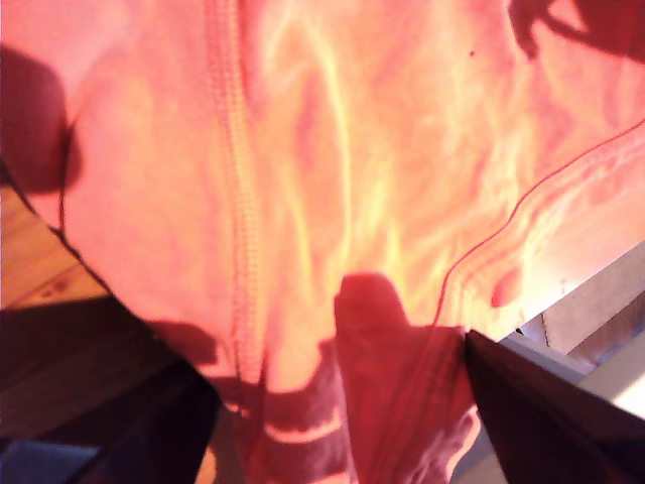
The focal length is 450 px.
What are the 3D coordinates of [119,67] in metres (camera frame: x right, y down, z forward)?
(-0.042, -0.036, 0.090)

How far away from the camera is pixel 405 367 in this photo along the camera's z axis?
0.432ft

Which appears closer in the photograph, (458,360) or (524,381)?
(524,381)

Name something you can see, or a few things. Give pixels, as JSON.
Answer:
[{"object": "fabric", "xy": [333, 182]}]

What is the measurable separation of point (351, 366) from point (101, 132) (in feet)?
0.277

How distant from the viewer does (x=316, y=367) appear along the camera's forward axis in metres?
0.110

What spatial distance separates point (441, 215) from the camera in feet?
0.456

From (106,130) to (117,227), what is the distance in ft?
0.062

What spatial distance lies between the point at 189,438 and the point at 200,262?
4.2 centimetres

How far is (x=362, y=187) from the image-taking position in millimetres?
124

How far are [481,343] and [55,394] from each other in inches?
4.20

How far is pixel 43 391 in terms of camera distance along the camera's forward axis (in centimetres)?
10.8

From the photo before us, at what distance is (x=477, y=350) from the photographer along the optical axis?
12.0cm

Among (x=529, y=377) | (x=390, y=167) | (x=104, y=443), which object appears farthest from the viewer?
(x=390, y=167)

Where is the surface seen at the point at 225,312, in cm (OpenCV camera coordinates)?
(-2.3, 1.3, 9.8)

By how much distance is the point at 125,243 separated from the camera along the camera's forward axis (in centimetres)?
9.3

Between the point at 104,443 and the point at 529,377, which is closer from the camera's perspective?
the point at 104,443

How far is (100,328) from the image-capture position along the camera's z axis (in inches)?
4.30
